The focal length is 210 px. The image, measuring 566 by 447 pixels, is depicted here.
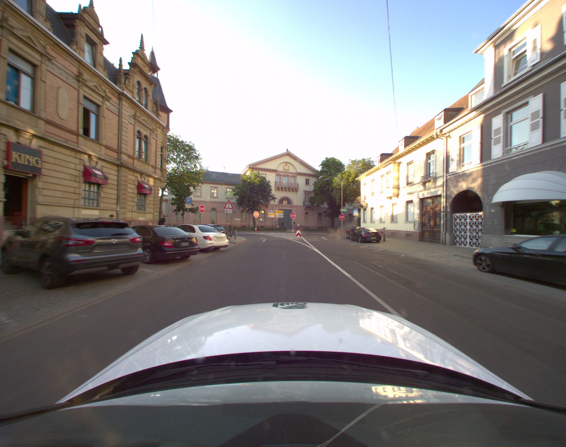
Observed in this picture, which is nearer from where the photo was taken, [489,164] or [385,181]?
[489,164]

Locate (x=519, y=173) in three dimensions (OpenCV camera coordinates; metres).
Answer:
(11.49, -2.39, 10.46)

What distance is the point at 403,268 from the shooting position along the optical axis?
298 inches

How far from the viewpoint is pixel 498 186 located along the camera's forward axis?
11556 millimetres

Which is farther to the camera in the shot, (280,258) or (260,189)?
(260,189)

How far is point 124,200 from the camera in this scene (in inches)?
594

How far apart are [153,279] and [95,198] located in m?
11.1

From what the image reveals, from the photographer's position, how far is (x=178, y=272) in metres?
6.76

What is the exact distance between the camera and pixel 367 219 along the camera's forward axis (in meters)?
29.5

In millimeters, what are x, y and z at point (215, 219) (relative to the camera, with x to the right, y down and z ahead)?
(-14571, -559, 43409)

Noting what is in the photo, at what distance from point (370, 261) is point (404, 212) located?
14.2m

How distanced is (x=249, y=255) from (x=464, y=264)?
9.28 m

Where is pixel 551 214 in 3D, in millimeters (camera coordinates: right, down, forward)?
(13821, -412, 11066)

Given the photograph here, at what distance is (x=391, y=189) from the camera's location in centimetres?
2181

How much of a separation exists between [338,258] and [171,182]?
22.8 metres

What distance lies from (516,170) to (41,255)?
1841cm

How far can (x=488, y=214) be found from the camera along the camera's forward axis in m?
12.1

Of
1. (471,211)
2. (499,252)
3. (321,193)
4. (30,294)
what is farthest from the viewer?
(321,193)

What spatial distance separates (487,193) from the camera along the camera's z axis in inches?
478

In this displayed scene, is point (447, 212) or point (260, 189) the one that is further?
point (260, 189)

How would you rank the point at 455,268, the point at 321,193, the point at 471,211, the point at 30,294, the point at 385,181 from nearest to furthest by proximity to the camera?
the point at 30,294 < the point at 455,268 < the point at 471,211 < the point at 385,181 < the point at 321,193

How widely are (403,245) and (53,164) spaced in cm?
2095

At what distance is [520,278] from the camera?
6.39m
